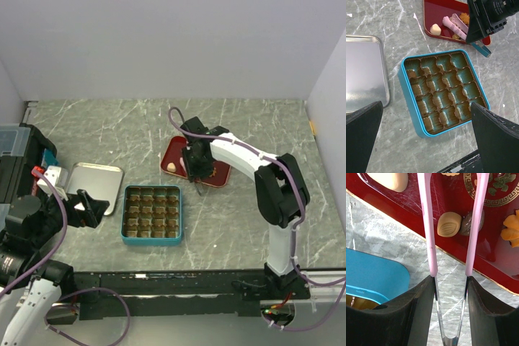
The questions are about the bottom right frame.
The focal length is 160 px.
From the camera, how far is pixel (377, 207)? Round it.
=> 15 centimetres
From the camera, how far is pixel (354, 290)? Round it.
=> 16 centimetres
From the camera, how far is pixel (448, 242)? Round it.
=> 16 centimetres
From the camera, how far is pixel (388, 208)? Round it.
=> 15 centimetres
